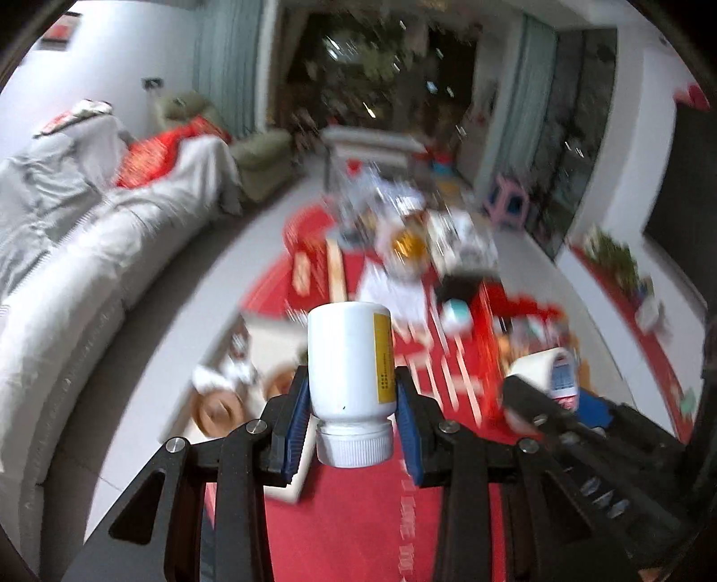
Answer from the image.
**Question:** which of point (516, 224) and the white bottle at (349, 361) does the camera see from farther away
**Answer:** point (516, 224)

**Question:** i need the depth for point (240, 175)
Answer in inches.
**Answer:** about 57.0 in

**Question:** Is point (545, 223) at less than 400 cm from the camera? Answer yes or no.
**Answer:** yes

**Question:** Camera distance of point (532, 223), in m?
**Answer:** about 2.077 m

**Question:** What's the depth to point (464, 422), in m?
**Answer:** about 0.405 m

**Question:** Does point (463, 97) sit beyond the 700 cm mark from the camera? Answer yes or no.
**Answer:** no

